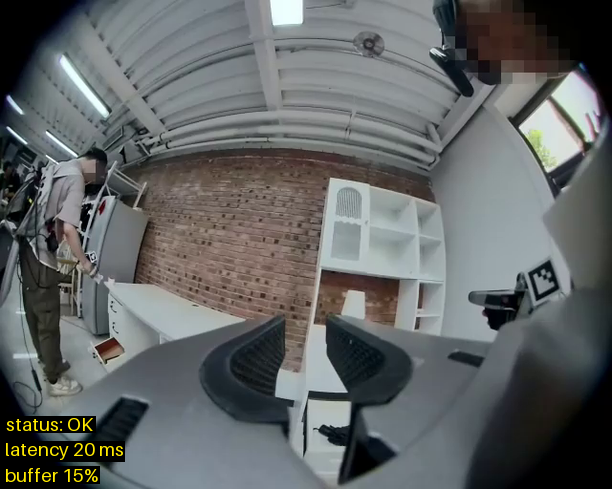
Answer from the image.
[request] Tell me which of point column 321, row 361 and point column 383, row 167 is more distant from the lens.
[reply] point column 383, row 167
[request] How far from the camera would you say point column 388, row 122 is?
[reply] 1.23 meters
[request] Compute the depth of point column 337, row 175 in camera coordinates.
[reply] 1.40 meters
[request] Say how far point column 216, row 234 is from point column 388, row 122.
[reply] 2.23 meters
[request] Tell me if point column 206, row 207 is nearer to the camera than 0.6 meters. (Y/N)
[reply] N
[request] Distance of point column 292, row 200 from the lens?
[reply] 1.34 meters
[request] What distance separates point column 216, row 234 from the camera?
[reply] 1.27 meters
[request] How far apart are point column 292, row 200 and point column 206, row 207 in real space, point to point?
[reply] 0.94 meters
